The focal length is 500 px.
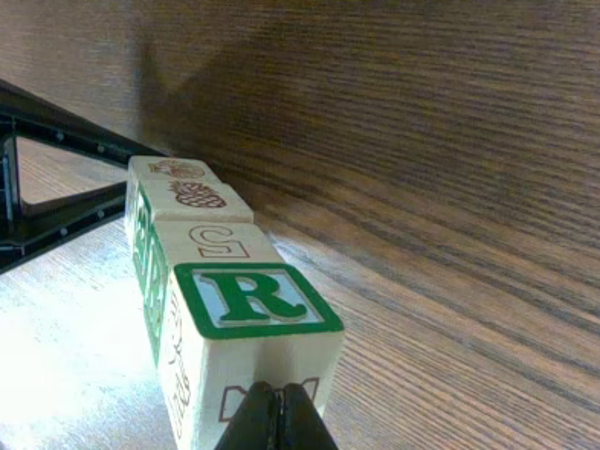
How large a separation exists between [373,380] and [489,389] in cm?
3.8

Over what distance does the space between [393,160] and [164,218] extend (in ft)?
0.226

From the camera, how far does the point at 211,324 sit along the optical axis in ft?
0.297

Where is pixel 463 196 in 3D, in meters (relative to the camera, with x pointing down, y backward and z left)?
(-0.008, -0.139, -0.045)

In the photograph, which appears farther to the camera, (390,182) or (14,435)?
(14,435)

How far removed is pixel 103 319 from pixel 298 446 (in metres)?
0.228

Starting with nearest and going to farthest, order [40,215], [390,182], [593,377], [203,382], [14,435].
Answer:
[203,382], [593,377], [390,182], [40,215], [14,435]

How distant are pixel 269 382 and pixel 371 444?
0.094 meters

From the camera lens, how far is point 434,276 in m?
0.147

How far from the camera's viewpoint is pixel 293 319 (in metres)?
0.097

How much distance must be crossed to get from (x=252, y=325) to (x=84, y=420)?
0.264 m

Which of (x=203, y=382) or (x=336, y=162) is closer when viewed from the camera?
(x=203, y=382)

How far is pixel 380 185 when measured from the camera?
15.3cm

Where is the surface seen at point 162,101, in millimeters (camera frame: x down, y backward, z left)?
(-53, -210, 59)

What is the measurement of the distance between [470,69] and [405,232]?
49mm

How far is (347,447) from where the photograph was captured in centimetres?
17.6

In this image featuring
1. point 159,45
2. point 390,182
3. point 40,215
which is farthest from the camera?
point 159,45

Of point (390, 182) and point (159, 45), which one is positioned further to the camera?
point (159, 45)

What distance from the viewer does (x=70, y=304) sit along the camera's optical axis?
0.287 meters

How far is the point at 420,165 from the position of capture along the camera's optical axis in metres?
0.145

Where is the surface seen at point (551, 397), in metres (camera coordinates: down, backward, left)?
(0.045, -0.132, -0.066)

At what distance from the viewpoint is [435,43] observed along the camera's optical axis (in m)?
0.137

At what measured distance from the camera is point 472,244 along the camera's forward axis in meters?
0.139
